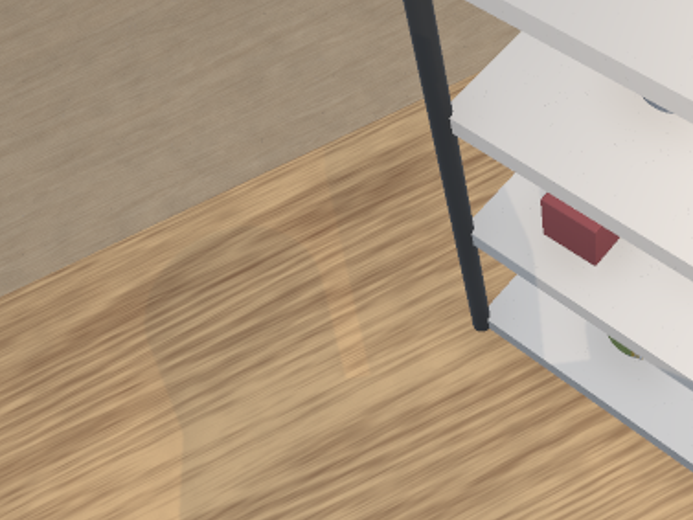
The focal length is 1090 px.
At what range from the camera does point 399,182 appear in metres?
1.054

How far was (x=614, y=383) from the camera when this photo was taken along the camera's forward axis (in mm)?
889

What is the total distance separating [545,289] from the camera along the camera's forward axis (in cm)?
79.7

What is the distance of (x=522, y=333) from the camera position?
92.8 cm

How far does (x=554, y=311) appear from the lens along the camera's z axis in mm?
933

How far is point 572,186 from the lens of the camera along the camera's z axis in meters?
0.656

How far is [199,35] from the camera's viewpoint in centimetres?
236.3

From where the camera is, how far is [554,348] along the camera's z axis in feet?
3.004
